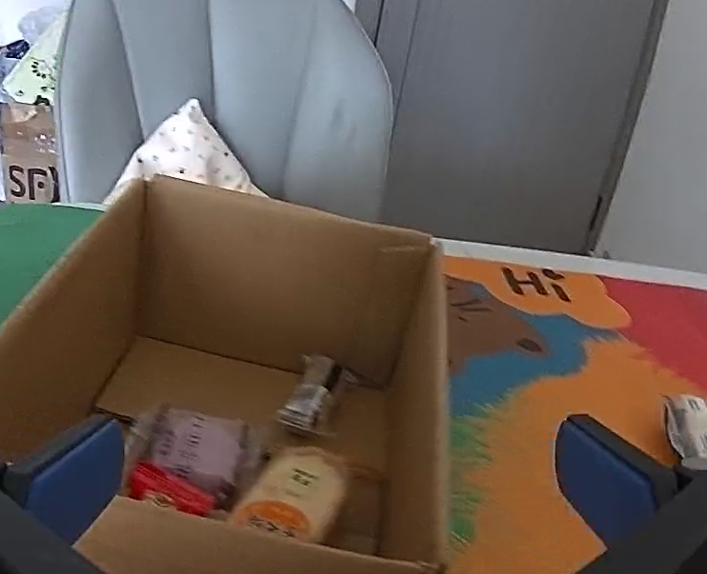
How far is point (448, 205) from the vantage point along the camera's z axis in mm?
2133

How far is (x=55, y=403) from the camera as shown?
27.6 centimetres

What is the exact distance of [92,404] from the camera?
0.33m

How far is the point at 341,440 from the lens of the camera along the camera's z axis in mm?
348

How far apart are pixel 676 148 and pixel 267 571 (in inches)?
72.63

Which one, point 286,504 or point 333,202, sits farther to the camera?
point 333,202

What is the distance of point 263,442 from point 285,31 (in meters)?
0.73

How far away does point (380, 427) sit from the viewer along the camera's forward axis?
36.0 cm

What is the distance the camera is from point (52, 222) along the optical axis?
0.51 m

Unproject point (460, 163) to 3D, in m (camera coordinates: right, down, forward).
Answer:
(0.318, -0.365, 2.064)

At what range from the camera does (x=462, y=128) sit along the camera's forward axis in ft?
6.59

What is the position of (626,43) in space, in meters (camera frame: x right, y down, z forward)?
(0.802, -0.705, 1.881)

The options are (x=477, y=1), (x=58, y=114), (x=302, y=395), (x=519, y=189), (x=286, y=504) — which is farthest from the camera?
(x=519, y=189)

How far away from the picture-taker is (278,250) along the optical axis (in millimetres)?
356

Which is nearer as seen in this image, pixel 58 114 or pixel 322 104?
pixel 58 114

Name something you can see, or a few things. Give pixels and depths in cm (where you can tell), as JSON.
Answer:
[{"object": "orange bread pack", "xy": [291, 494], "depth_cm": 27.1}, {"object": "grey chair", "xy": [219, 75], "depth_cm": 91.6}, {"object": "open cardboard box", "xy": [276, 275], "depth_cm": 36.3}, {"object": "red pack", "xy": [162, 486], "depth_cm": 27.6}, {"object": "purple pack", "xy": [200, 442], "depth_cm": 30.1}, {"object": "small clear pack", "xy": [314, 394]}]

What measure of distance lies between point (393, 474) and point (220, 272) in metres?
0.14

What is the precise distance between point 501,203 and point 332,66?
1.28 metres
